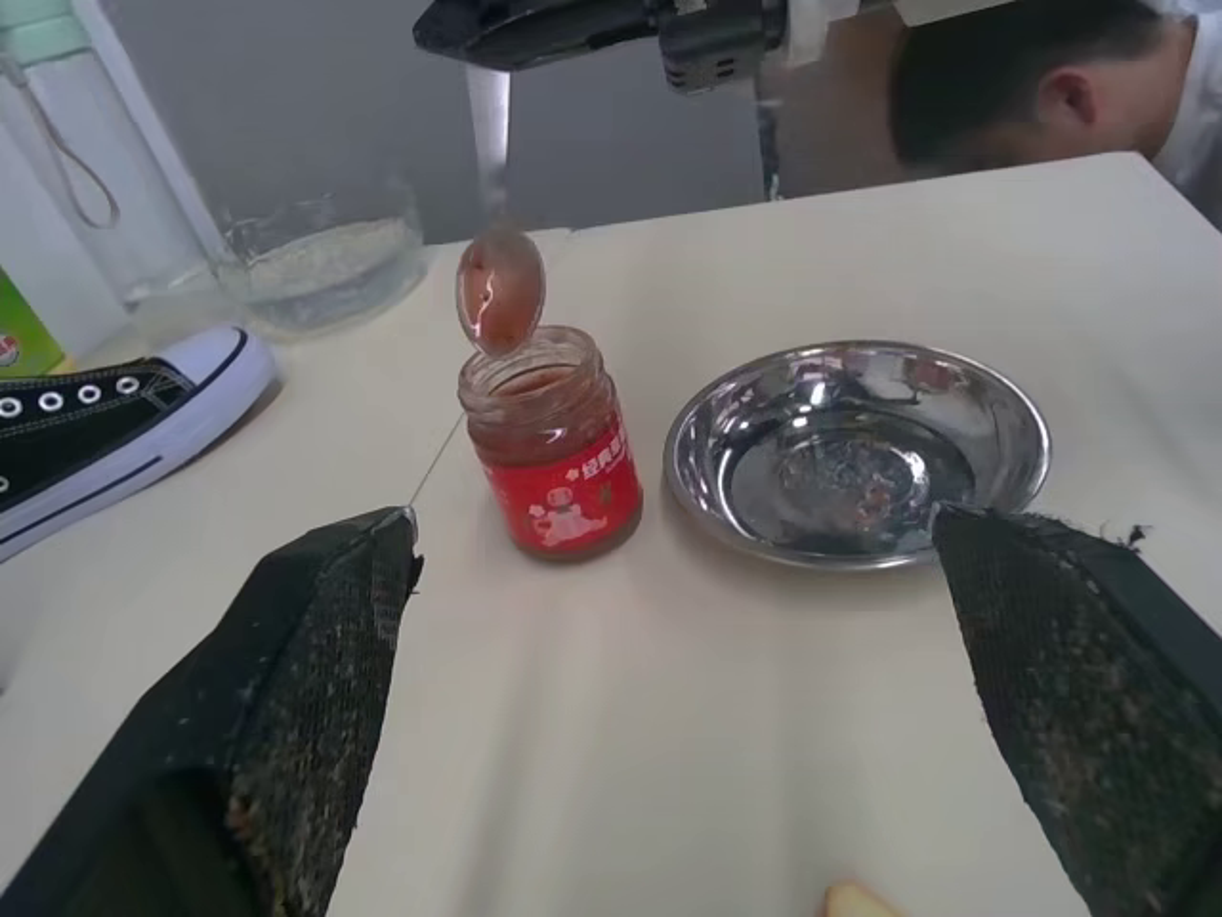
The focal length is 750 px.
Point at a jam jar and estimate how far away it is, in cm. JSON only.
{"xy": [545, 425], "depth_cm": 26.8}
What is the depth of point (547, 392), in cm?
26.3
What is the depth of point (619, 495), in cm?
29.5
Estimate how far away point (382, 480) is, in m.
0.39
